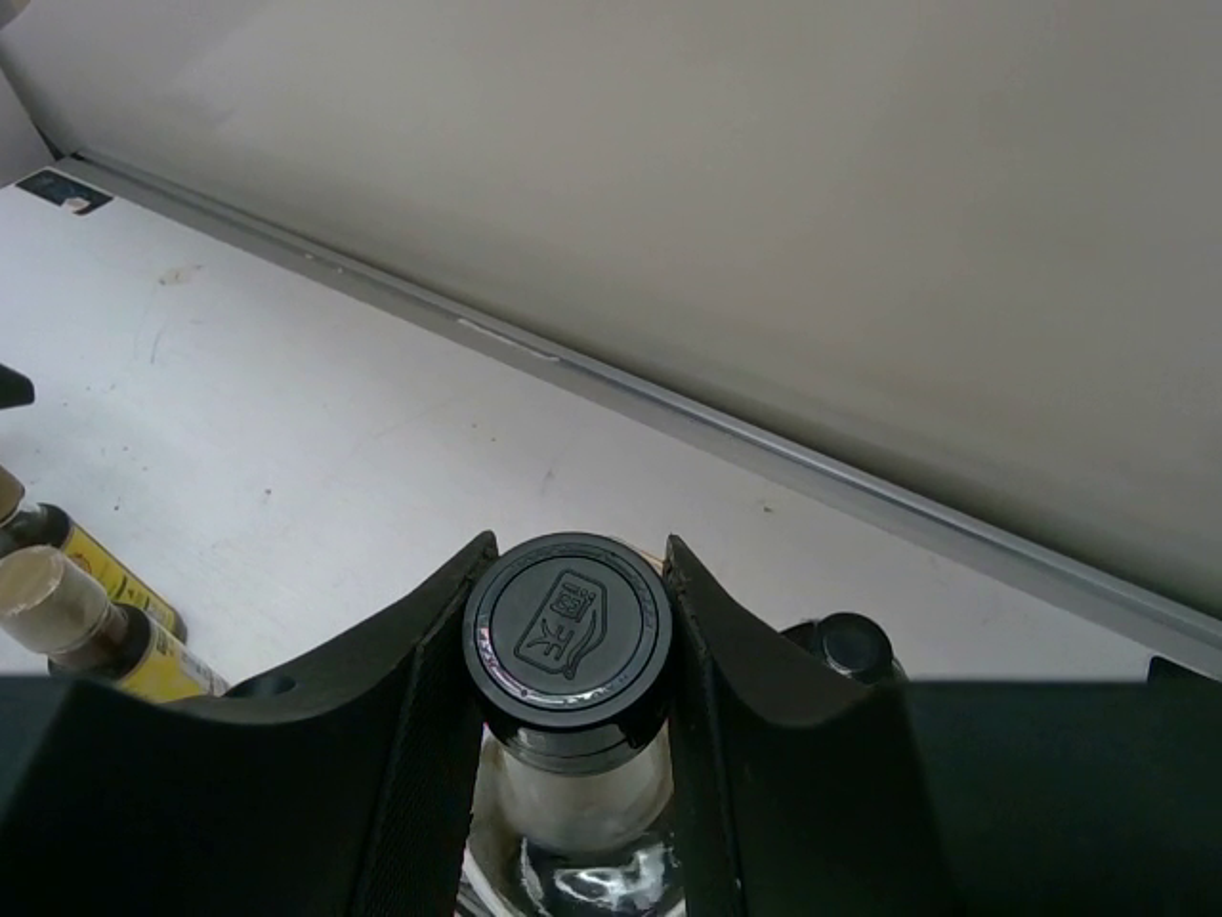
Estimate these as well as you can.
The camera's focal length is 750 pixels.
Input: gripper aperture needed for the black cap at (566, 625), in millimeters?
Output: 28 millimeters
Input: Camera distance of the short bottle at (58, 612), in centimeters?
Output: 24.9 centimeters
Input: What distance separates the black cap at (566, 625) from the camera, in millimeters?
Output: 106 millimeters
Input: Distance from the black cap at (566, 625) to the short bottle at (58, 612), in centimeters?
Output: 23.1 centimeters
